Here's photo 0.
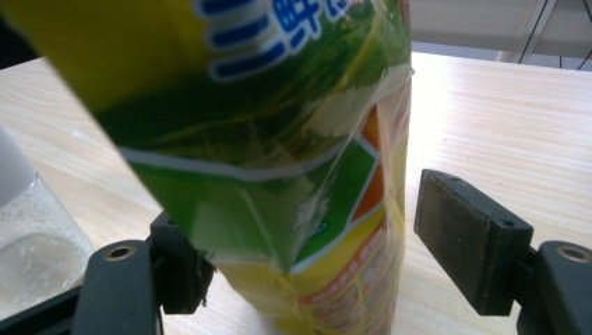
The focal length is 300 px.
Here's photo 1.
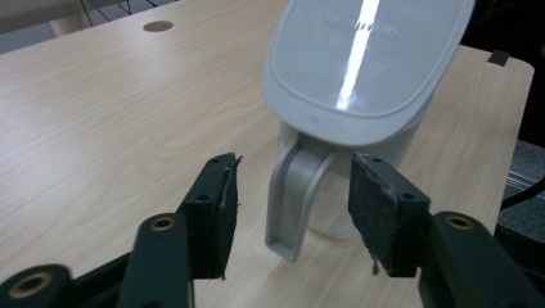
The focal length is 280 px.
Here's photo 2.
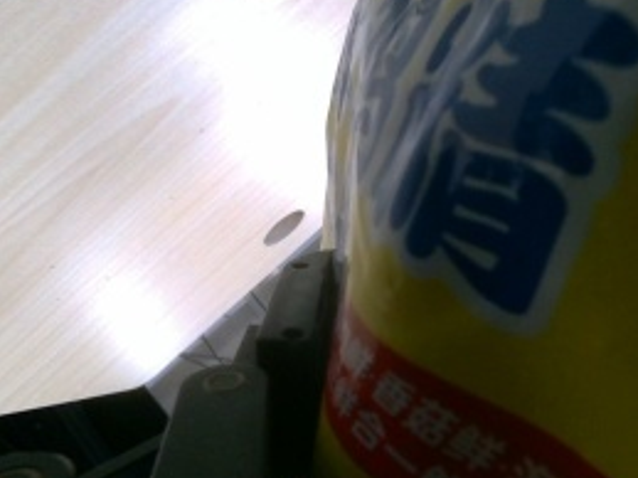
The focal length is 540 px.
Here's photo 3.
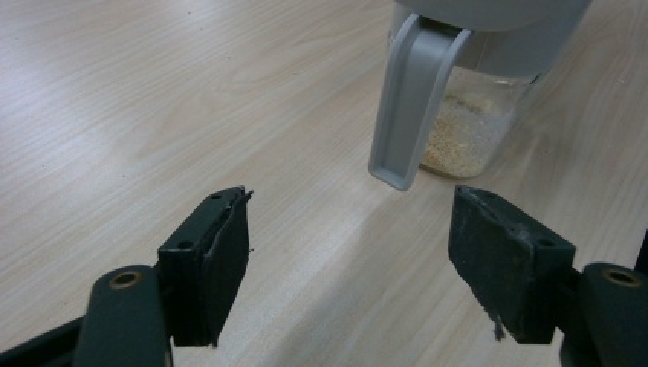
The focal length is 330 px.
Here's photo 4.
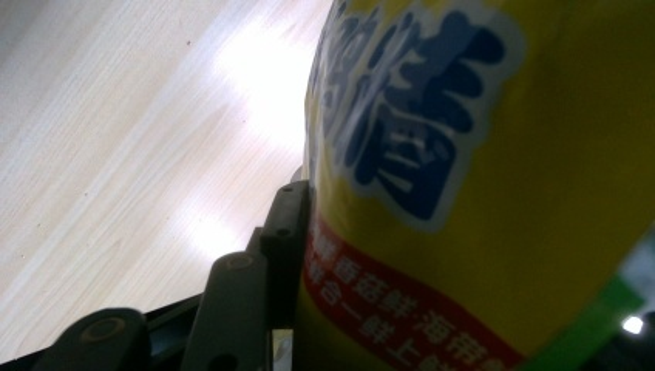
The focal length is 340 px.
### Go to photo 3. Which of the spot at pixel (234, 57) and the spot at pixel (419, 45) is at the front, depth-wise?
spot at pixel (419, 45)

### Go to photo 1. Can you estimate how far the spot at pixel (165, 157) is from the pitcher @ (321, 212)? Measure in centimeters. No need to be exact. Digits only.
15

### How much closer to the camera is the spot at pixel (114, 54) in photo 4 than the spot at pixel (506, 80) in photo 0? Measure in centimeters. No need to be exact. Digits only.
16

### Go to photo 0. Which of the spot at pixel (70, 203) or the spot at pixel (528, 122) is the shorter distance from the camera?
spot at pixel (70, 203)

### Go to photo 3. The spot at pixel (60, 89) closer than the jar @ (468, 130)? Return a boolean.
false

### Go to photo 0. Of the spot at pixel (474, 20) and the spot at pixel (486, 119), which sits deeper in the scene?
spot at pixel (474, 20)

